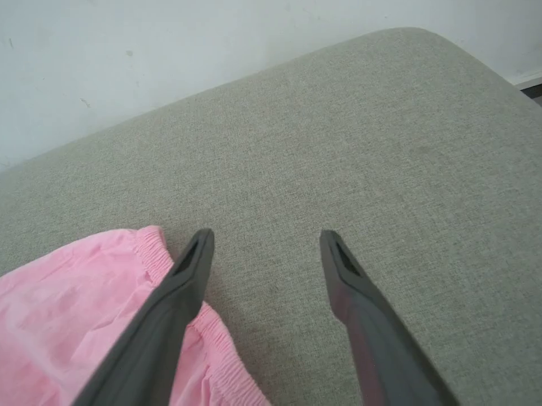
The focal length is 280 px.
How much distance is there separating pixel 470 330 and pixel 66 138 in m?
0.68

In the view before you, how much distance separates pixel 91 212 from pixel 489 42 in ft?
2.50

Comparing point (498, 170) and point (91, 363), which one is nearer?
point (91, 363)

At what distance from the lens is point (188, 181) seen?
0.28 metres

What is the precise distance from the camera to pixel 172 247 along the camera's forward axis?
0.790 feet

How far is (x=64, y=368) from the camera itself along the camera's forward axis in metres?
0.18

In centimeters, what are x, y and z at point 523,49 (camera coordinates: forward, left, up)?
(57.7, -54.2, 33.1)

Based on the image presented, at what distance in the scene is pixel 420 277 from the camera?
0.19 m

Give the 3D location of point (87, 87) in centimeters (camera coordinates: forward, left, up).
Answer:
(47.3, 31.9, 20.2)

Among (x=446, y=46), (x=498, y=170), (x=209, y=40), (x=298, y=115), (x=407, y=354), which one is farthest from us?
(x=209, y=40)

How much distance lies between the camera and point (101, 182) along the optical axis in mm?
314

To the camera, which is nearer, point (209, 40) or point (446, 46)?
point (446, 46)

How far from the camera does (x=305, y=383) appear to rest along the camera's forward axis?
0.573 feet

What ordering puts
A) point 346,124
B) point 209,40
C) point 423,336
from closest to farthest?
point 423,336, point 346,124, point 209,40

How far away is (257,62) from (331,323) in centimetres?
46.0

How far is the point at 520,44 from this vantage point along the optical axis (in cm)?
56.7

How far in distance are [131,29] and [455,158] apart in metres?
0.47

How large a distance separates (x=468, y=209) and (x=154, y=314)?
0.749ft

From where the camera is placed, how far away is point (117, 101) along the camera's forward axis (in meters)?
0.51

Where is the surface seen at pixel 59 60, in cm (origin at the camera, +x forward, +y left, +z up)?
(43.0, 34.0, 22.9)

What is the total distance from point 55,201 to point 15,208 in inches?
2.67

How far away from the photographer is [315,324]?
18.9cm

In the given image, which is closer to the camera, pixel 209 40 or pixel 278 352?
pixel 278 352
